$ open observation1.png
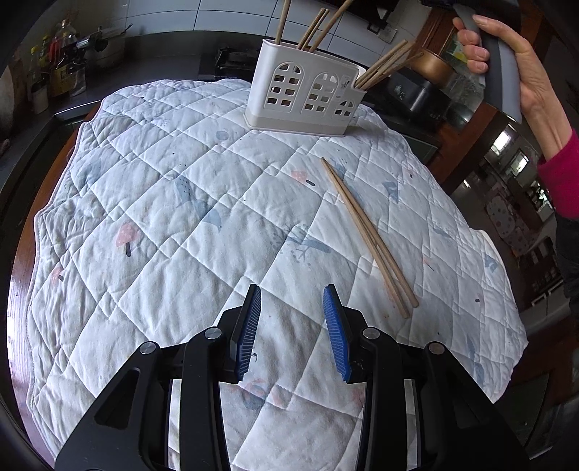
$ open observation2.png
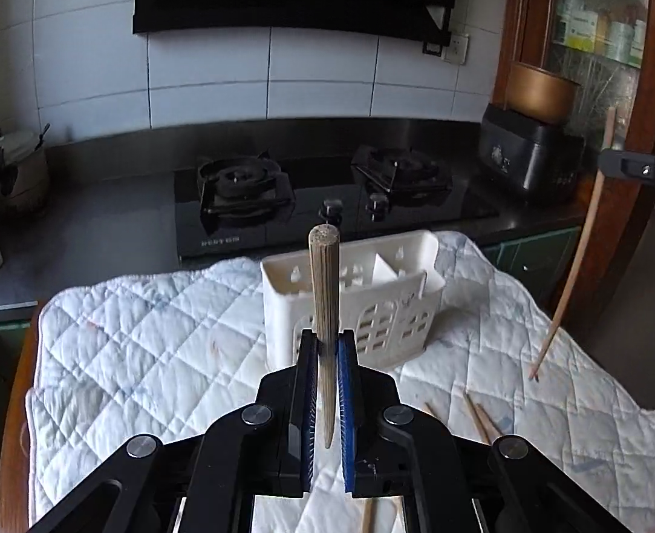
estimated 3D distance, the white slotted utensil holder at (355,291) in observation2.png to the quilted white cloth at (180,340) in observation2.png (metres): 0.25
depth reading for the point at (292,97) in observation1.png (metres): 0.30
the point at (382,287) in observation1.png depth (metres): 0.22
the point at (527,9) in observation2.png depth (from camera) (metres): 0.97
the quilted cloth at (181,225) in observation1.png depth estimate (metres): 0.19
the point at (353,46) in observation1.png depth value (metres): 0.85
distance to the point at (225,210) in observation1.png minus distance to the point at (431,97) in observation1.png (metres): -0.50
